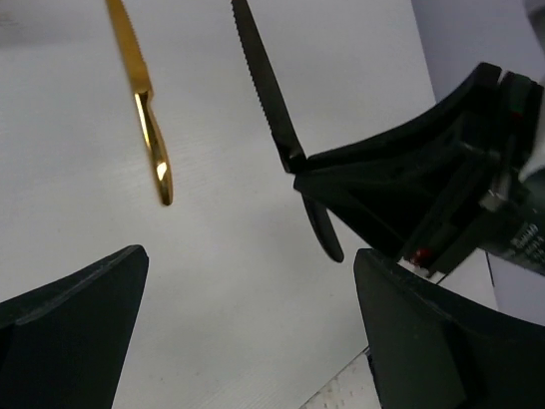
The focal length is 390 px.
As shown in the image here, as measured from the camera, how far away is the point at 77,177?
30.7cm

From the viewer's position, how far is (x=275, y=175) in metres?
0.437

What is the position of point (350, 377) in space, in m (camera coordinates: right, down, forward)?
(0.098, 0.217, 0.485)

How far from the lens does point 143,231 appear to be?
0.337 metres

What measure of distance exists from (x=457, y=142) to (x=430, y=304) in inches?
3.73

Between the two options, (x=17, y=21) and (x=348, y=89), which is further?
(x=348, y=89)

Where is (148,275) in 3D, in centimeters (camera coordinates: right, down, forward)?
(-10.8, 6.2, 33.7)

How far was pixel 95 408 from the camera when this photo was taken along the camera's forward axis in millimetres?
106

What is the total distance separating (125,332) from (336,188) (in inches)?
5.77

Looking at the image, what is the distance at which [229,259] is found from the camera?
390mm

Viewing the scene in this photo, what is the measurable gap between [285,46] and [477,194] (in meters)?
0.355

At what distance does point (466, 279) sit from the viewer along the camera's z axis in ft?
2.276

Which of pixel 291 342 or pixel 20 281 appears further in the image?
pixel 291 342

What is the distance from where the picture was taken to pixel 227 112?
1.320ft

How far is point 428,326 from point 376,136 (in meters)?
0.158

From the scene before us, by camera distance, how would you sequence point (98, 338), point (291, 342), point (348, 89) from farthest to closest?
point (348, 89) > point (291, 342) > point (98, 338)

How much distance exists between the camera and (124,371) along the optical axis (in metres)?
0.317

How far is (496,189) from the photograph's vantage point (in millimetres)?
153

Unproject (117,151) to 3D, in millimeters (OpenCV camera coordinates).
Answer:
(-132, -45, 329)

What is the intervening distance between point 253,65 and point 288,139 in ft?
0.162

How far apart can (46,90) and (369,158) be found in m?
0.250

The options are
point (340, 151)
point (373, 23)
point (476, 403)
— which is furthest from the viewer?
point (373, 23)
